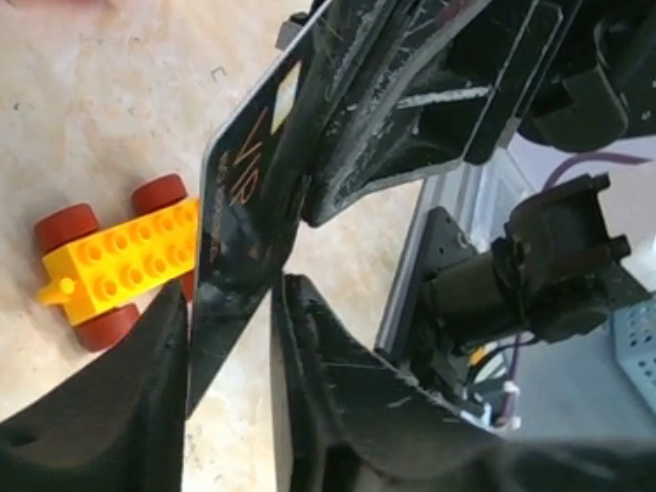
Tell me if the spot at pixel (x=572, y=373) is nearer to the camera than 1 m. yes
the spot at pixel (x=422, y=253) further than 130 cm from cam no
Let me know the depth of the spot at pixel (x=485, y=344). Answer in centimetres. 57.0 cm
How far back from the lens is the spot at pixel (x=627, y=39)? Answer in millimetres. 301 mm
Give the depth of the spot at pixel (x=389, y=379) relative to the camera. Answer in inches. 4.0 in
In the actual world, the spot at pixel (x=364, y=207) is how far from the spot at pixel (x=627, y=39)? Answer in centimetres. 28.4 cm
